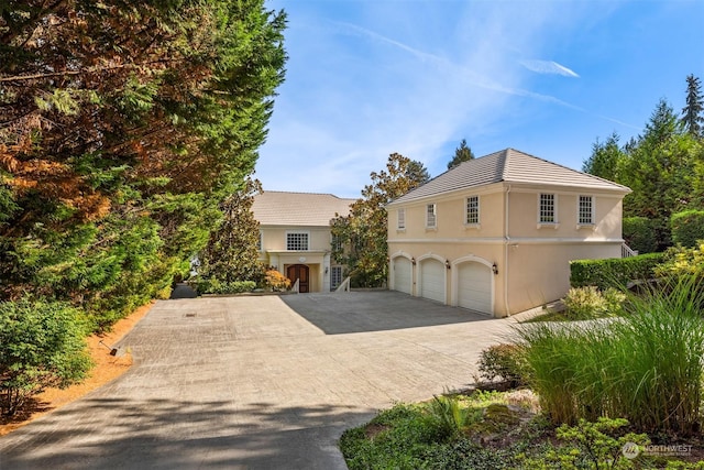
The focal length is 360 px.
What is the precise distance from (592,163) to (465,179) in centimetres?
2300

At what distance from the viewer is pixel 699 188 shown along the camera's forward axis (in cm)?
2150

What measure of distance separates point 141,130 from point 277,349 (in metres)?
6.54

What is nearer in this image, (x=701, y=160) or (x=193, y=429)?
(x=193, y=429)

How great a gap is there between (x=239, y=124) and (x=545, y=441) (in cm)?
934

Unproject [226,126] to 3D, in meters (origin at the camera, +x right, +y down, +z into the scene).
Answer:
(-2.83, -2.45, 8.03)

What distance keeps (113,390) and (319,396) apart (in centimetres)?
417

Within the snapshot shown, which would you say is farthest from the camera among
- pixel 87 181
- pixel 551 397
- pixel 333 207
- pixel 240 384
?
pixel 333 207

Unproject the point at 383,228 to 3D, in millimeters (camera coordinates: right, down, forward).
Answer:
(2273, -478, 25922)

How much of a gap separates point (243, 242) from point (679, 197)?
29.5 m

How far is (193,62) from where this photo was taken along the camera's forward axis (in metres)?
5.59

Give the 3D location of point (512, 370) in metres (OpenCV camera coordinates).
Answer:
(2.86, 2.42, 6.38)

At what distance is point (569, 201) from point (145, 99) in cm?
1673

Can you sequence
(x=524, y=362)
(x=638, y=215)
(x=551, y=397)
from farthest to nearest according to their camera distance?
(x=638, y=215)
(x=524, y=362)
(x=551, y=397)

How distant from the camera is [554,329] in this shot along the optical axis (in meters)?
4.36

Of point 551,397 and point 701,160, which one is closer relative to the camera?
point 551,397

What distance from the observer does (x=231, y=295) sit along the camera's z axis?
21094mm

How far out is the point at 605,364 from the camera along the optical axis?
3.41 meters

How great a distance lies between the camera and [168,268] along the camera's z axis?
50.4 ft

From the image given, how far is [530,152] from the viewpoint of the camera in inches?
728

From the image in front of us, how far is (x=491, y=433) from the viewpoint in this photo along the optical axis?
395 centimetres

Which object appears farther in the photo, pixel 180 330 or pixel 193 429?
pixel 180 330

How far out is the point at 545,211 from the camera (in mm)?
15562
